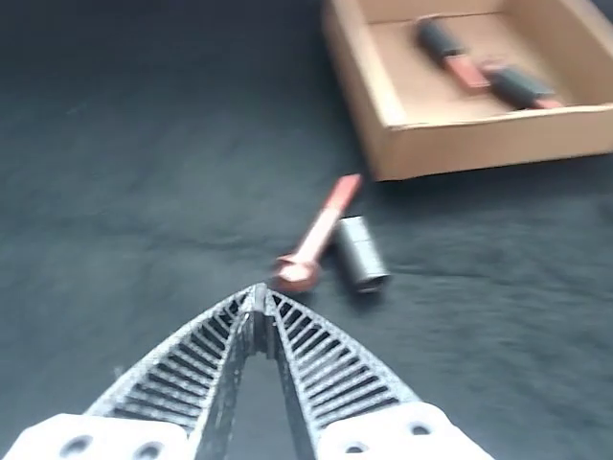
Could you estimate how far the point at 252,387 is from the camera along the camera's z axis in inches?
7.48

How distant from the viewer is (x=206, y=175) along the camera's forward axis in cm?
27.9

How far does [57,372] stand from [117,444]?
157mm

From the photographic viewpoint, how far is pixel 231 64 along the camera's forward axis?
0.369m

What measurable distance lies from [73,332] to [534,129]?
0.933 feet

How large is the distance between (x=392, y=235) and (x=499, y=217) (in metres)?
0.065

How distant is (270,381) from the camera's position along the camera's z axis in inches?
7.57

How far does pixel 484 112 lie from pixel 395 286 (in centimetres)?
17.3

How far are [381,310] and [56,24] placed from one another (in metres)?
0.437

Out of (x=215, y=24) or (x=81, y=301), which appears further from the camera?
(x=215, y=24)

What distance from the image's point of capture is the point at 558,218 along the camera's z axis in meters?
0.253

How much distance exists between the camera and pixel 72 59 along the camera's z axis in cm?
38.3

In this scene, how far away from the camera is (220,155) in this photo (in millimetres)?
291

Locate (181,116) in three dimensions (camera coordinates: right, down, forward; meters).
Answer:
(-0.094, -0.083, 0.322)

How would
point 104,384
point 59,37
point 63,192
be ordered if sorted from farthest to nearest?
point 59,37 > point 63,192 > point 104,384

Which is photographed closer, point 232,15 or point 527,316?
point 527,316

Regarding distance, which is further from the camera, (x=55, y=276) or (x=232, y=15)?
(x=232, y=15)

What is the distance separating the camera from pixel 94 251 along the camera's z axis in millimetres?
242

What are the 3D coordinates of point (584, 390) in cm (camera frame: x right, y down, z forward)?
(12.1, 7.1, 18.9)

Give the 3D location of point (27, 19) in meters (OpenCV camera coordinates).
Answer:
(-0.289, -0.214, 0.442)

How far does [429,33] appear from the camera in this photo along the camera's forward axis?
1.221 ft

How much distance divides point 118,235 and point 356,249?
0.136 meters

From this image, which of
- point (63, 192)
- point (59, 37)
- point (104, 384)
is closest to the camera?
point (104, 384)
